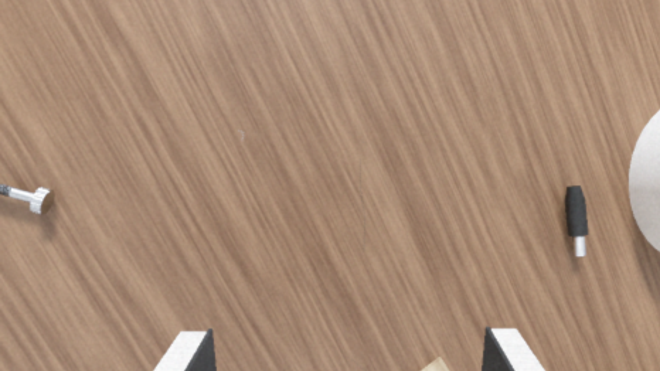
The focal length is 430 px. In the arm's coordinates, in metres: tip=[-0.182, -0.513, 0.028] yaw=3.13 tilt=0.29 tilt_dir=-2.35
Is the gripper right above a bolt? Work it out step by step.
Bolt: at (37, 200)
Where the gripper would land: (319, 298)
Offset right in the picture ≈ -0.102 m
Offset up in the picture ≈ 0.045 m
Picture right, in the arm's axes = (cos(yaw), sin(yaw)) = (cos(3.13), sin(3.13)) = (-1.000, 0.012)
Picture up, in the arm's axes = (-sin(yaw), cos(yaw)) = (-0.012, -1.000)
Move = offset right × picture right + offset up × picture up = -0.102 × (-1.000, 0.012) + 0.045 × (-0.012, -1.000) = (0.101, -0.046) m
Target = tip + move = (-0.182, -0.513) + (0.101, -0.046) = (-0.081, -0.559) m
Length of the move = √(0.101² + (-0.046)²) = 0.111 m
Lined up (within 0.02 m)? 0.111 ≥ 0.02, so no
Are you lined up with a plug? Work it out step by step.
Plug: at (577, 218)
Where the gripper would land: (319, 298)
Offset right in the picture ≈ 0.122 m
Offset up in the picture ≈ 0.033 m
Picture right, in the arm's axes = (cos(yaw), sin(yaw)) = (cos(3.13), sin(3.13)) = (-1.000, 0.012)
Picture up, in the arm's axes = (-sin(yaw), cos(yaw)) = (-0.012, -1.000)
Move = offset right × picture right + offset up × picture up = 0.122 × (-1.000, 0.012) + 0.033 × (-0.012, -1.000) = (-0.122, -0.032) m
Target = tip + move = (-0.182, -0.513) + (-0.122, -0.032) = (-0.304, -0.545) m
Length of the move = √((-0.122)² + (-0.032)²) = 0.126 m
Lined up (within 0.02 m)? 0.126 ≥ 0.02, so no
